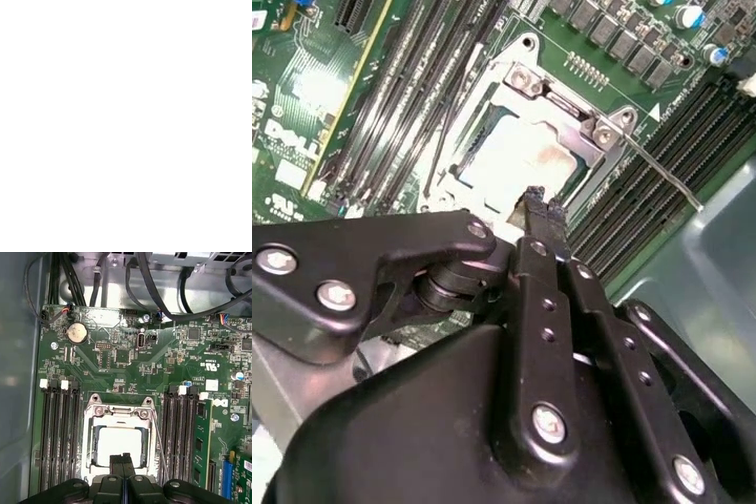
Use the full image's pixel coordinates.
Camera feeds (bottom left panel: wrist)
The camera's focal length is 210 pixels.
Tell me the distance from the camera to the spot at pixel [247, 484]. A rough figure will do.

Depth: 193 millimeters.

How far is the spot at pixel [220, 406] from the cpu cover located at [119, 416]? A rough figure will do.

It's about 109 millimeters.

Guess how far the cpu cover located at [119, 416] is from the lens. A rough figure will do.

211 millimeters.

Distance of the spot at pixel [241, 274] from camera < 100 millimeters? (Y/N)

N

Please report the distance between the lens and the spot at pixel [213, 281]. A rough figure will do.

Around 245 millimeters.

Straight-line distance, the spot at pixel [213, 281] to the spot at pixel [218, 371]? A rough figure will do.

Straight line: 104 millimeters.

